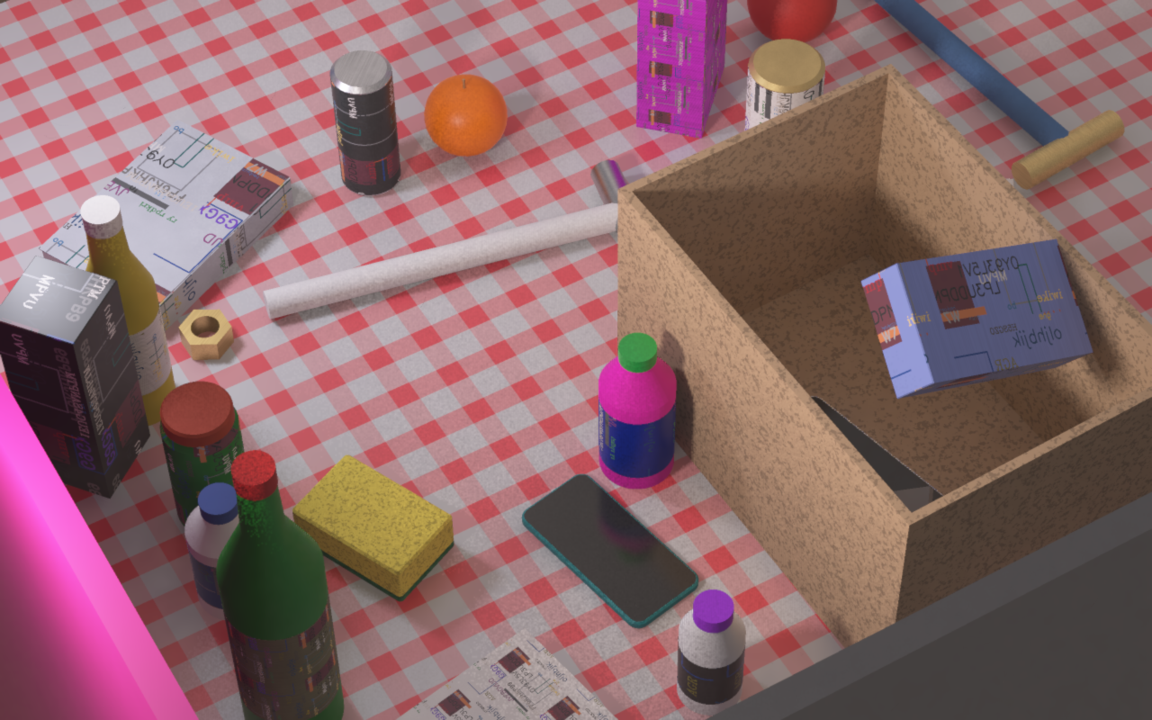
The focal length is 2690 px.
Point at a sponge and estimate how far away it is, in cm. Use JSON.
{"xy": [375, 527], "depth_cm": 209.9}
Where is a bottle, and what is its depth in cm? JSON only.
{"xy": [276, 605], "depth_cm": 187.1}
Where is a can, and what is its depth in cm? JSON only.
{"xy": [365, 122], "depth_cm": 230.4}
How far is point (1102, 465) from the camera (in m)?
1.976
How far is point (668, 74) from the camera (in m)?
2.369
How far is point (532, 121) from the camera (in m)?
2.437
